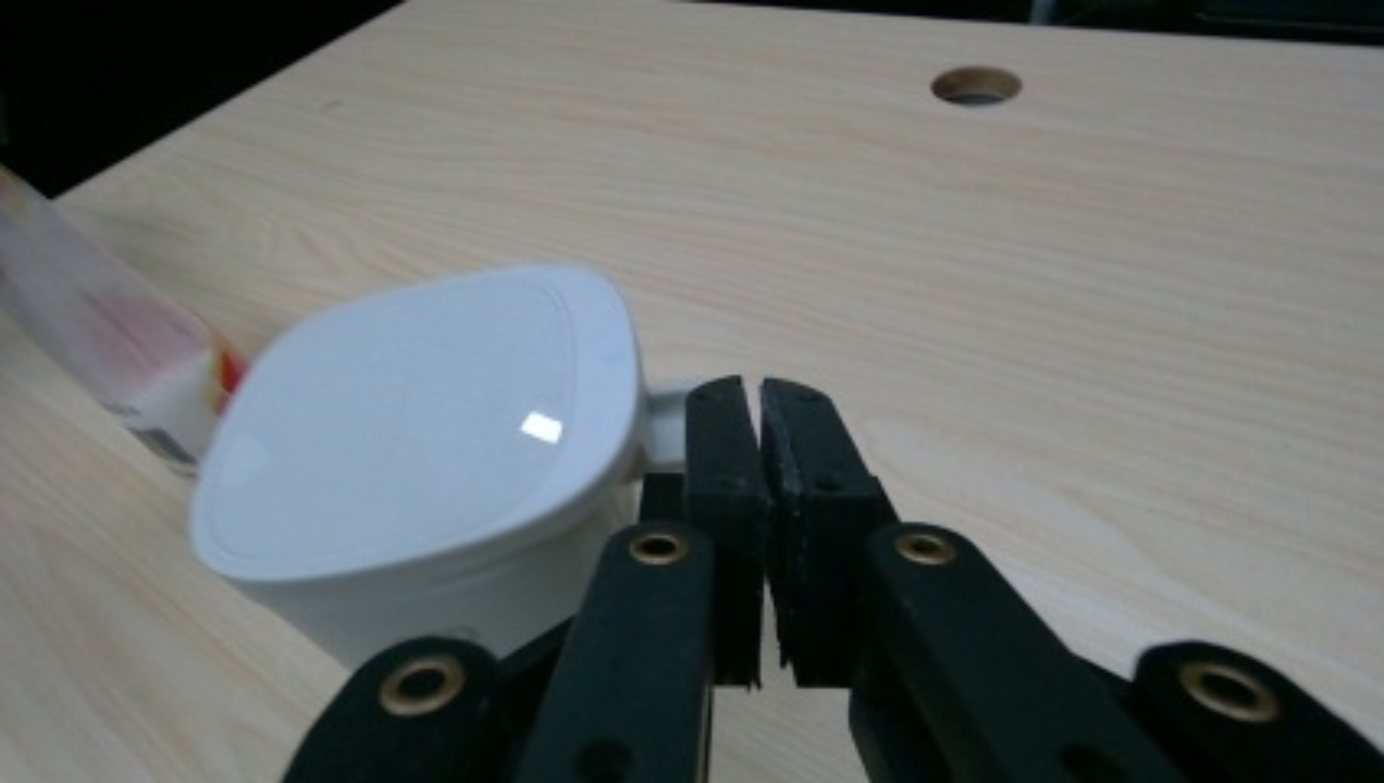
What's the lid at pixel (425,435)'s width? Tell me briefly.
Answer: Roughly 8.8 centimeters.
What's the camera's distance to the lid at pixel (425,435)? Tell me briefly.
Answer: Estimated at 13.5 centimeters.
